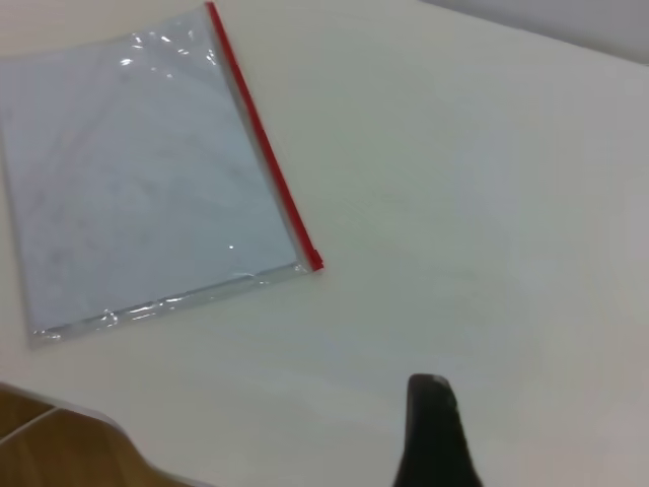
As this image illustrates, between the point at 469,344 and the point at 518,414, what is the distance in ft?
0.214

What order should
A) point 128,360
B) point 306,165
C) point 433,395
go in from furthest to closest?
point 306,165 → point 128,360 → point 433,395

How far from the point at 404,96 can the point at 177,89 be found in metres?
0.235

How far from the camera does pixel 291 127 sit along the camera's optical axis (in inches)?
24.31

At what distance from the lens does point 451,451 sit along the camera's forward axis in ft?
0.316

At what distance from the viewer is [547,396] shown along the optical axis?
49.5cm

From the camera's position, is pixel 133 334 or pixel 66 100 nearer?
pixel 133 334

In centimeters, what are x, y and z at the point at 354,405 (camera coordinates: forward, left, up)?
(47.3, -2.7, -12.0)

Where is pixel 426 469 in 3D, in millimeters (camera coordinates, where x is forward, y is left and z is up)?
(92, -16, -33)

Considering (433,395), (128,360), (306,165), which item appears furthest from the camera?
(306,165)

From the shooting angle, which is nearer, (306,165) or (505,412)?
(505,412)

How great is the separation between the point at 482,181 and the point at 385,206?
10.5 cm

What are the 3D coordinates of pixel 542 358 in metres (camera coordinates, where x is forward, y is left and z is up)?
(0.512, -0.184, -0.091)

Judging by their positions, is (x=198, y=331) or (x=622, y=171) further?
(x=622, y=171)

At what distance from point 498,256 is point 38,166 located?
1.384ft

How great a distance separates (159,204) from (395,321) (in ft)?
0.759

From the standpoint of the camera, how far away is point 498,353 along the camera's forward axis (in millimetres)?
510

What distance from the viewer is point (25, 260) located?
0.508 metres

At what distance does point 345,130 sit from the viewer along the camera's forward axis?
62.3 centimetres

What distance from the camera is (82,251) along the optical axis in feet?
1.696

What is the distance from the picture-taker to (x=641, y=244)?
0.587 meters

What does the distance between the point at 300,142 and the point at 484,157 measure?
0.609ft

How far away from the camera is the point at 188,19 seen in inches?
26.85
